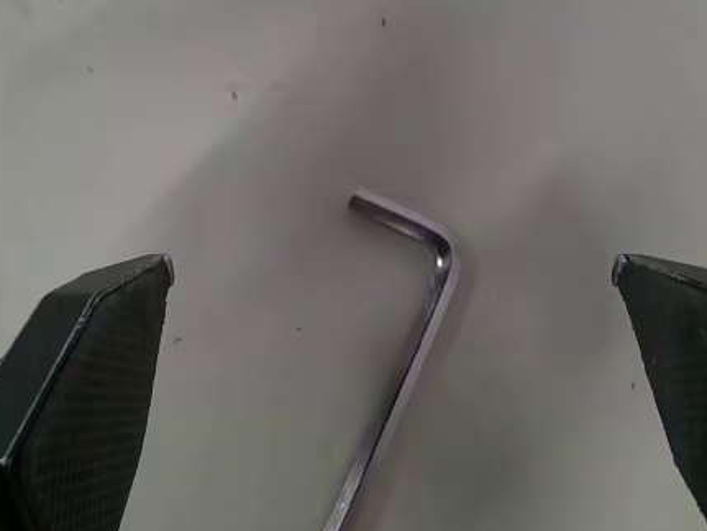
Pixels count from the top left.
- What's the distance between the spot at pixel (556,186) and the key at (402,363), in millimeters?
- About 49 mm.
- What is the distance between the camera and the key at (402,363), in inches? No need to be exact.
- About 5 in.
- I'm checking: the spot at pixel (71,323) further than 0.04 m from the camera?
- Yes.
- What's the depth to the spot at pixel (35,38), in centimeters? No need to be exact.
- About 14 cm.
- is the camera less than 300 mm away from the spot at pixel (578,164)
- Yes.
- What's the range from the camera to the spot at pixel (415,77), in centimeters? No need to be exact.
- About 14 cm.
